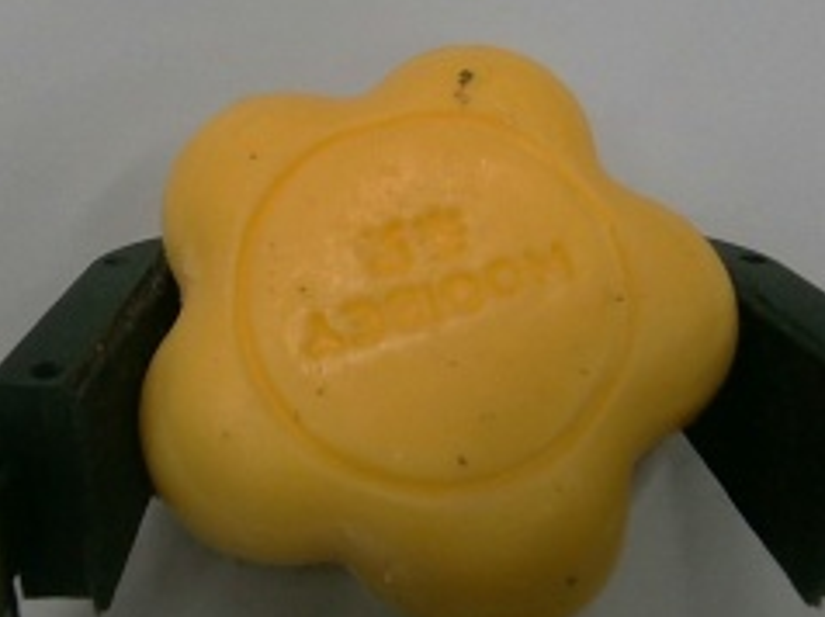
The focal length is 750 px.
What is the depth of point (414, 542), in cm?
6.3
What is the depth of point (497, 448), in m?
0.064
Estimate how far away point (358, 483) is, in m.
0.064
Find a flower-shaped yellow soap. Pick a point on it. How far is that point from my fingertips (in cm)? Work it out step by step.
Where the fingertips would meet: at (411, 286), depth ≈ 11.2 cm
Flower-shaped yellow soap: at (452, 337), depth ≈ 6.6 cm
Forward = object depth − fingertip depth = 6.6 − 11.2 = -4.6 cm
Right of the fingertips ≈ -0.1 cm
Down from the fingertips ≈ 0.2 cm
Total distance = √(forward² + right² + down²) = √((-4.6)² + (-0.1)² + 0.2²) = 4.6 cm
